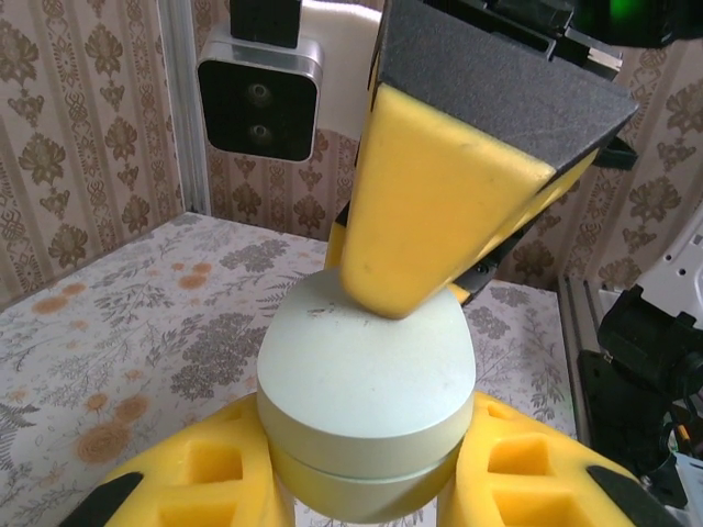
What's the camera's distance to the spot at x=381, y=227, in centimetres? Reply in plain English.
The range from the camera to the spot at x=381, y=227 is 7.8 centimetres.

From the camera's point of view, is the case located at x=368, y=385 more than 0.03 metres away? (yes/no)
Yes

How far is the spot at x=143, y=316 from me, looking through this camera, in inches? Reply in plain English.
Relative to the camera, the spot at x=143, y=316 sits at a depth of 22.0 inches.

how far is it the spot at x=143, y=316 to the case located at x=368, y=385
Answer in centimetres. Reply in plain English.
The straight-line distance between the spot at x=143, y=316 and the case located at x=368, y=385 is 56.9 centimetres.

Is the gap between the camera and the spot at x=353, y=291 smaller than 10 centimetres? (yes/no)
Yes

